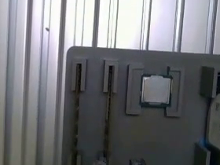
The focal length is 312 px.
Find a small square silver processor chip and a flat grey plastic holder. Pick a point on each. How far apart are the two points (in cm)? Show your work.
Small square silver processor chip: pixel (156, 90), depth ≈ 35.8 cm
Flat grey plastic holder: pixel (156, 140), depth ≈ 37.4 cm
Gap across the image ≈ 6.1 cm
Depth gap = 37.4 − 35.8 = 1.6 cm
Straight-line distance = √(gap across the image² + depth gap²) = √(6.1² + 1.6²) = 6.3 cm
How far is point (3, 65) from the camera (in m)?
0.37
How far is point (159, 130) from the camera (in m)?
0.37
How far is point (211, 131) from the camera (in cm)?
35.5
